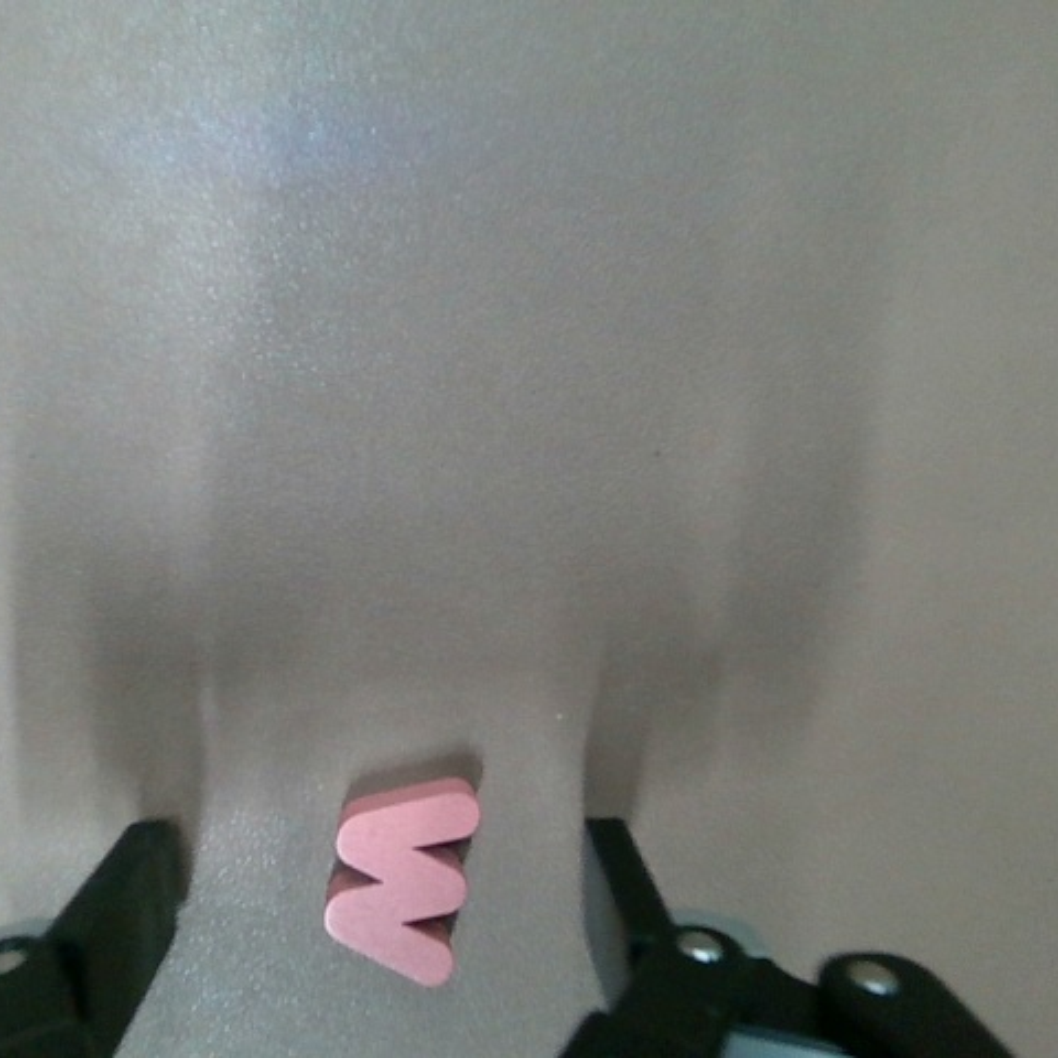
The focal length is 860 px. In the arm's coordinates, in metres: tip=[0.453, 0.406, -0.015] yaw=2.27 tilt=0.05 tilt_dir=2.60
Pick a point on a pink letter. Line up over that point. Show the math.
Pink letter: pixel (389, 832)
Where the gripper would land: (379, 842)
Offset right in the picture ≈ 0.002 m
Offset up in the picture ≈ 0.010 m
Picture right, in the arm's axes = (cos(yaw), sin(yaw)) = (cos(2.27), sin(2.27)) = (-0.644, 0.765)
Picture up, in the arm's axes = (-sin(yaw), cos(yaw)) = (-0.765, -0.644)
Move = offset right × picture right + offset up × picture up = 0.002 × (-0.644, 0.765) + 0.010 × (-0.765, -0.644) = (-0.009, -0.005) m
Target = tip + move = (0.453, 0.406) + (-0.009, -0.005) = (0.444, 0.401) m
Distance to move = √((-0.009)² + (-0.005)²) = 0.010 m
Lined up before moving (within 0.02 m)? 0.010 < 0.02, so yes
